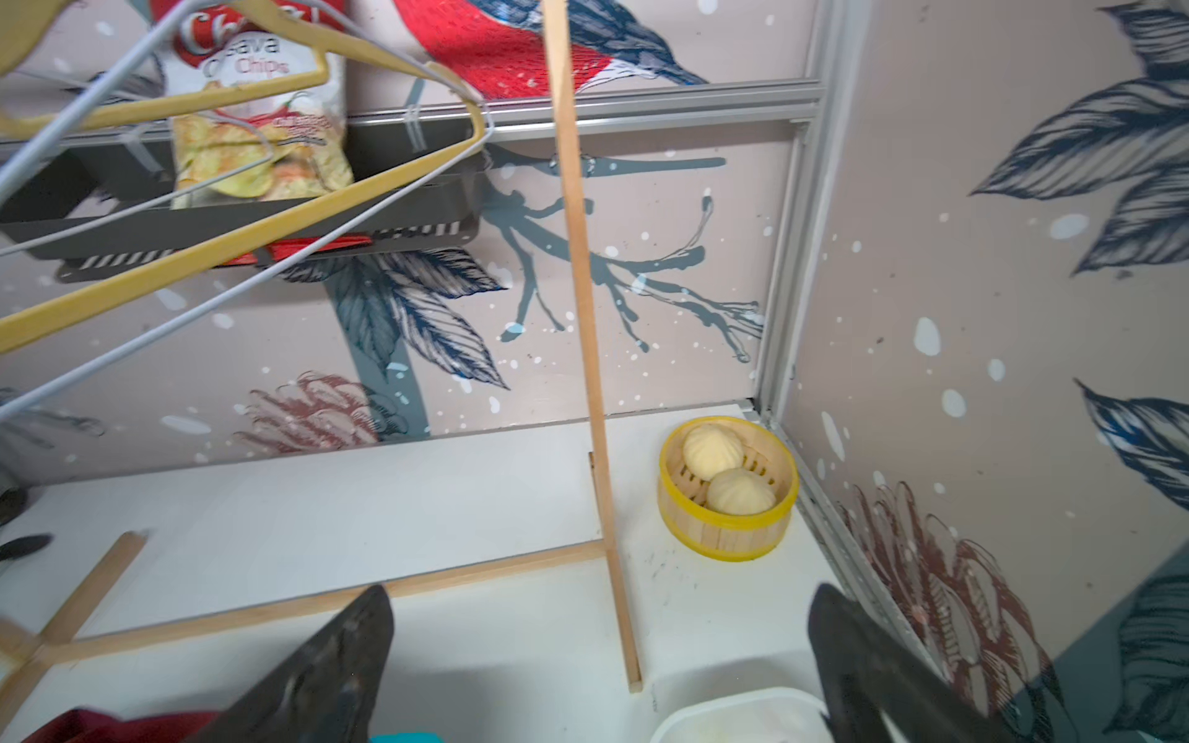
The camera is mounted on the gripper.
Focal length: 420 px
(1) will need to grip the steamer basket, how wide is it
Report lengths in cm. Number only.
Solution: 15.4
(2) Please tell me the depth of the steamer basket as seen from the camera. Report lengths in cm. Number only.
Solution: 45.8
